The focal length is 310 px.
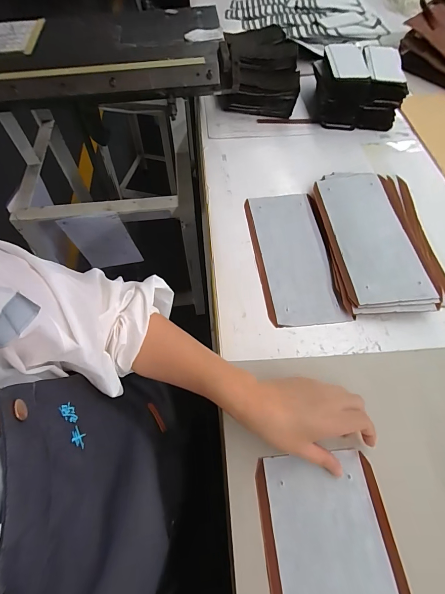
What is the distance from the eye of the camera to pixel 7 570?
0.618 feet

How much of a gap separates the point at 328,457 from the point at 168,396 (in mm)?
266

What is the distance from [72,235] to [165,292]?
0.428 metres

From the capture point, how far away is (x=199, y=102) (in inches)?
25.17

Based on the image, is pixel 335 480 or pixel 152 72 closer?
pixel 335 480

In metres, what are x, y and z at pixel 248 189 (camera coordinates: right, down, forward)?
(0.047, -0.204, 0.566)

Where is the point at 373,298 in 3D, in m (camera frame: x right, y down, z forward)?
(0.212, -0.001, 0.451)

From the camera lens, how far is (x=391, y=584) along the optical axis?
328 millimetres

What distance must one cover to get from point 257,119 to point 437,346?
55.1 cm

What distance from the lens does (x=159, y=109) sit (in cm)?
95.8

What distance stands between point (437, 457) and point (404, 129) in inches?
24.19

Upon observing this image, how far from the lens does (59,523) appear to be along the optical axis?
222 mm

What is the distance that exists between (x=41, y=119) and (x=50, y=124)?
2.4 centimetres

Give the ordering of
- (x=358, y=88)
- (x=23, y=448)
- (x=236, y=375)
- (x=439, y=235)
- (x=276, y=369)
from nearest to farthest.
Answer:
(x=23, y=448) < (x=236, y=375) < (x=276, y=369) < (x=439, y=235) < (x=358, y=88)

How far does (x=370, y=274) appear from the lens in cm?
46.8

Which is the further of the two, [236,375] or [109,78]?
[109,78]

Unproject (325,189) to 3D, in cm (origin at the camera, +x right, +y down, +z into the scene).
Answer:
(18.6, -19.6, 55.4)

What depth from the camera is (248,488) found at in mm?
356

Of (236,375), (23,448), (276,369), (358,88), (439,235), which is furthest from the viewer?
(358,88)

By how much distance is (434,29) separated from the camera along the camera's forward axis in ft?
2.359

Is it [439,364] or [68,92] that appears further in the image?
[68,92]

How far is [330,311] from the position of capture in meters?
0.461

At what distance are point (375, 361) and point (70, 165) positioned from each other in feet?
3.419
